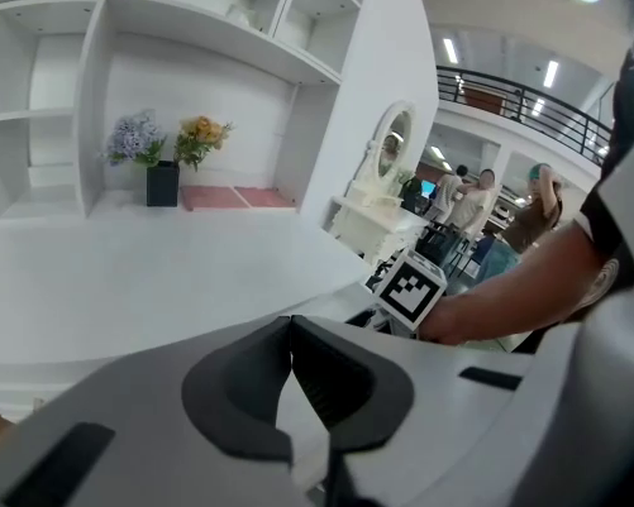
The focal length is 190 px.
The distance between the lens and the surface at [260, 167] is 29.5 inches.
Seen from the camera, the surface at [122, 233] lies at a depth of 11.3 inches.
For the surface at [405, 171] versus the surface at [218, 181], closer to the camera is the surface at [218, 181].
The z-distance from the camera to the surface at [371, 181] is 53.3 inches.
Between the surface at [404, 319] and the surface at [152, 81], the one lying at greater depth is the surface at [152, 81].
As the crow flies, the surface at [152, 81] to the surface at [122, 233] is 19.0 inches.
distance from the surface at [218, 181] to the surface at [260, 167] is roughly 7.7 inches
